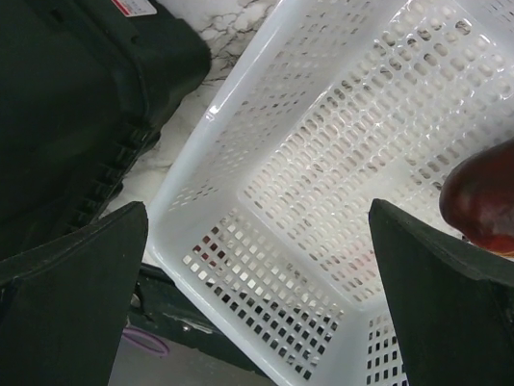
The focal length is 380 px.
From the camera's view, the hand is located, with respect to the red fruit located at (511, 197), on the left.
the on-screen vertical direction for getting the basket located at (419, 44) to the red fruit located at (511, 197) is down
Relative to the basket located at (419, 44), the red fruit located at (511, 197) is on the right in the image.
